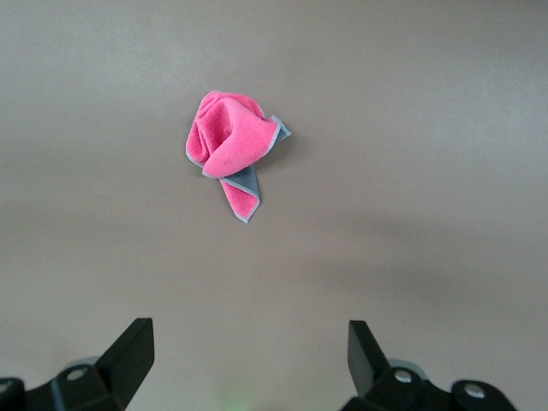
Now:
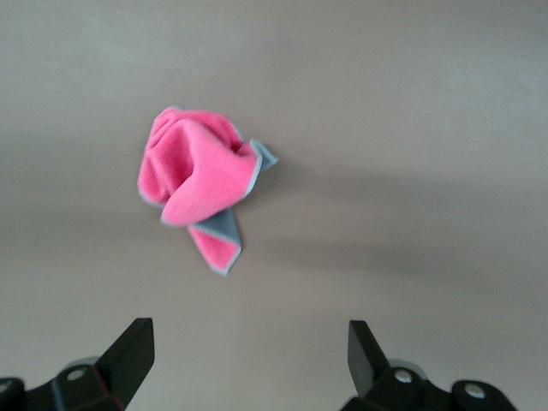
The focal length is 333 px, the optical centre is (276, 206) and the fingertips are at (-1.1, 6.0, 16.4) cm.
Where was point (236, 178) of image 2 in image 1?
[262, 137]
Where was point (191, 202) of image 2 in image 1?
[227, 156]
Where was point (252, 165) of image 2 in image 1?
[273, 129]
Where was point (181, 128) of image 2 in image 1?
[223, 104]
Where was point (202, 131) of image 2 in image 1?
[239, 105]
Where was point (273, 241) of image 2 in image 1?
[284, 198]
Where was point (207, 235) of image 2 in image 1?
[235, 187]
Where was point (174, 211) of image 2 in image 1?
[213, 164]
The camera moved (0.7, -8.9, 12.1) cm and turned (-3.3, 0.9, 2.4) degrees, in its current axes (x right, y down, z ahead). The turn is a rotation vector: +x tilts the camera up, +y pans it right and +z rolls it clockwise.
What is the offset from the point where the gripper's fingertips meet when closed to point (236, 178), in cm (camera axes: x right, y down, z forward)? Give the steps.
Match in image 1: (262, 137)
Lens distortion: small
Without the rotation = (262, 137) rotated by (3.3, -0.9, -2.4) degrees = (253, 117)
Shift in y = 117 - 178 = -61 px
Pixels from centre = 117 - 206 = -89 px
Depth = (focal length × move down - pixels from centre × move ahead) / shift = (333 × (-8.9) - (-89) × 12.1) / (-61) = (-2963.7 - (-1076.9)) / (-61) = -1886.8 / (-61) = 30.9 cm
Right of the camera = (x - centre x) × depth / focal length = (236 - 276) × 30.9 / 333 = -3.7 cm
Down from the camera = (y - centre y) × depth / focal length = (178 - 206) × 30.9 / 333 = -2.6 cm
From the fingertips = (right, down, depth) - fingertips = (-3.7, -2.6, 30.9) - (-1.1, 6.0, 16.4) = (-2.6, -8.6, 14.5) cm
Between the fingers? no
